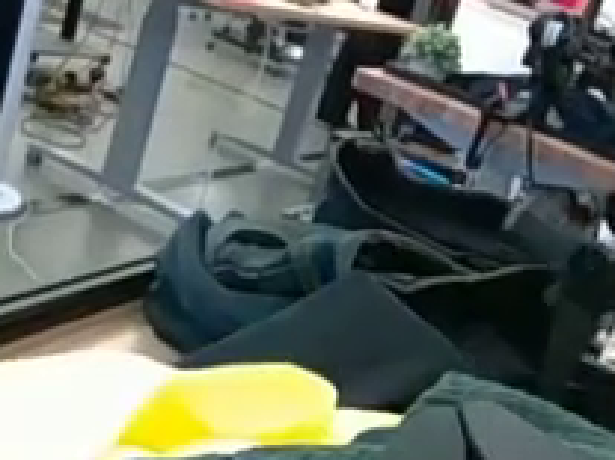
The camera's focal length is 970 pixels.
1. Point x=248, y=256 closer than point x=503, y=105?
yes
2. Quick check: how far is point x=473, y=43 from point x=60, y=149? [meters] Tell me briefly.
Around 1.73 m, point to point.
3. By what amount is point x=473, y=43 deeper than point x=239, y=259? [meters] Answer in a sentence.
The gap is 2.06 m.
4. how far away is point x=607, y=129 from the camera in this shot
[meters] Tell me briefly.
Close to 2.41 m.
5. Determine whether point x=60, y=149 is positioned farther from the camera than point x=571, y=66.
yes
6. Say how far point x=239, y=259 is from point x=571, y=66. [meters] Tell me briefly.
About 2.00 m.
